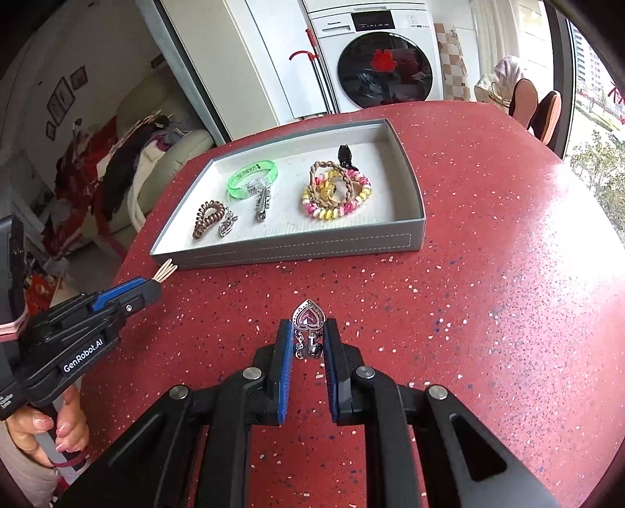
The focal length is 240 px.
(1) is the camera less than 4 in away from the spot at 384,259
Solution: no
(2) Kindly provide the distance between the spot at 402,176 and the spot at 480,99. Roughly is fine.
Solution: 38 in
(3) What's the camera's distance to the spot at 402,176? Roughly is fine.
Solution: 9 in
